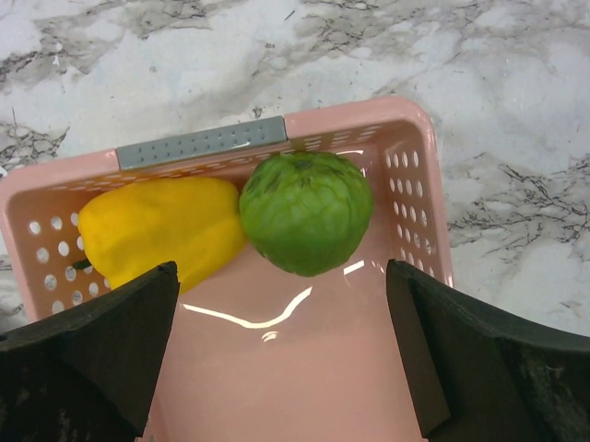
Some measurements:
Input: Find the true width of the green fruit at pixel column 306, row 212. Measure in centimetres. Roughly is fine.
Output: Roughly 7 cm.
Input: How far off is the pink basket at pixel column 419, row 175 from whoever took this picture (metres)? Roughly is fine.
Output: About 0.17 m from the camera.
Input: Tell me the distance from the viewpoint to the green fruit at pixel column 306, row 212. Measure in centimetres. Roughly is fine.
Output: Maybe 18 cm.
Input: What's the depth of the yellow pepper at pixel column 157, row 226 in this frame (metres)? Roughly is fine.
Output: Roughly 0.19 m.
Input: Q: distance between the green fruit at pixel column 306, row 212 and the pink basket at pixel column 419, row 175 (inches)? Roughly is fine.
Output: I get 2 in.
